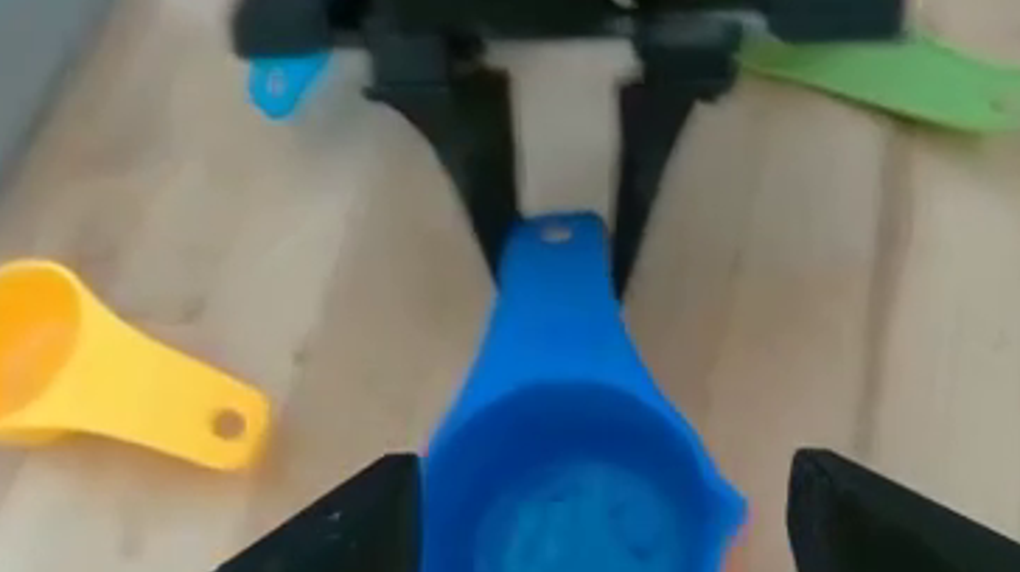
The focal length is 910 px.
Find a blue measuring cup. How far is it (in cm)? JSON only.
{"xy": [584, 506], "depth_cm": 25.0}
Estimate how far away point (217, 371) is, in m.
0.325
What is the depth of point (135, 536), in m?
0.302
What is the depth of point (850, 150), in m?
0.311
